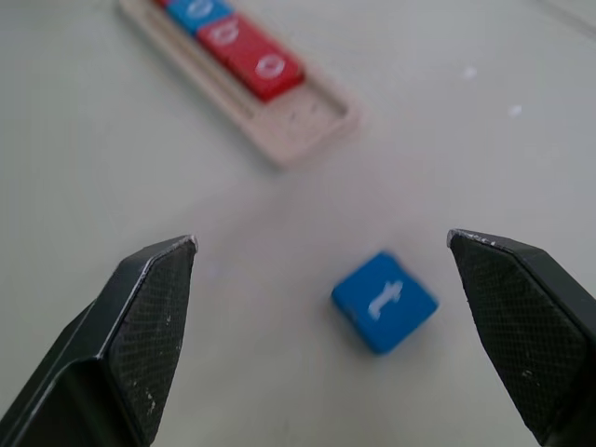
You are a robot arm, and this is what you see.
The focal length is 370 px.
Prompt: For this image, determine the depth of the surface at [353, 368]. Give it in inches.
Response: 4.8 inches

Prompt: Is there a blue tile in this image?
Response: yes

